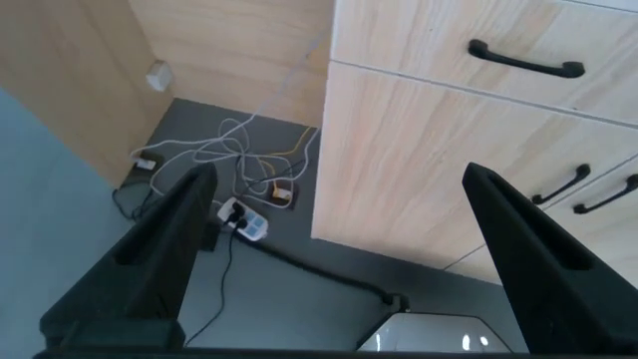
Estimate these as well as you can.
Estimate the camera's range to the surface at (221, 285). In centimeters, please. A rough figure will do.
About 111 cm.
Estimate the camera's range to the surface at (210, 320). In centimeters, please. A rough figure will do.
About 106 cm.
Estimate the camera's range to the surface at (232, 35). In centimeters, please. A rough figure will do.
About 109 cm.
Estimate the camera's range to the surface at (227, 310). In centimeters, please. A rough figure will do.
About 108 cm.
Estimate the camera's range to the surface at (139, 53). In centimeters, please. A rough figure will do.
About 117 cm.
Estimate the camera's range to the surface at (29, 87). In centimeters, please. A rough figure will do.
About 84 cm.
